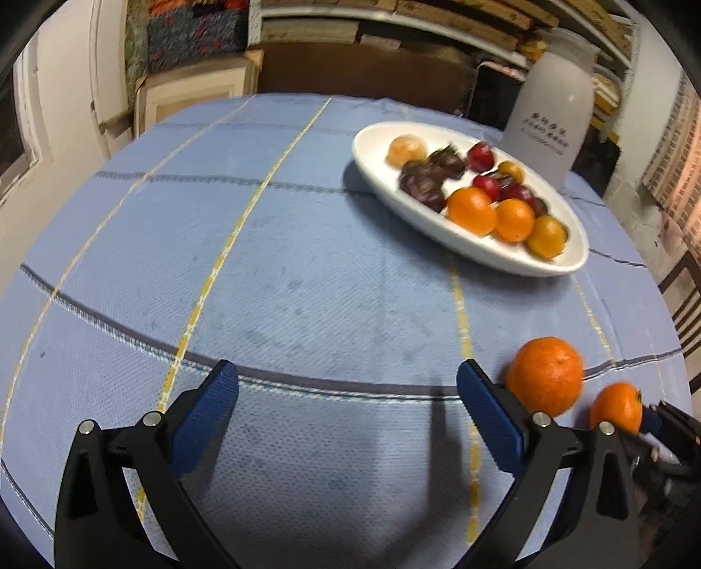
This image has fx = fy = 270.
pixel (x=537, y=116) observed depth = 10.8 inches
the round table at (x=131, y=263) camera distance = 6.0 inches
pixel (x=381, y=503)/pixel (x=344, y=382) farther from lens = pixel (x=344, y=382)
